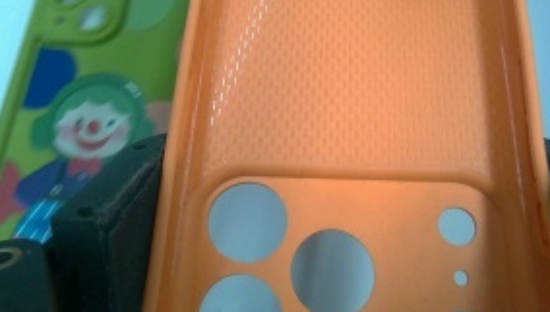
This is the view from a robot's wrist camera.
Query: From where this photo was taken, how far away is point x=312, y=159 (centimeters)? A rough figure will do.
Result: 8 cm.
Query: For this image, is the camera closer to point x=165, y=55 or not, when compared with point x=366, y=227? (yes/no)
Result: No.
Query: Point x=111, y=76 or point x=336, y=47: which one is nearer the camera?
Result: Point x=336, y=47.
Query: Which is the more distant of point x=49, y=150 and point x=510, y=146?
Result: Point x=49, y=150.
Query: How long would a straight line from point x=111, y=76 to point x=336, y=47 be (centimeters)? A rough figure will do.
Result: 12 cm.
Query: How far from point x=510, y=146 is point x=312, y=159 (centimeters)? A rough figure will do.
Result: 4 cm.
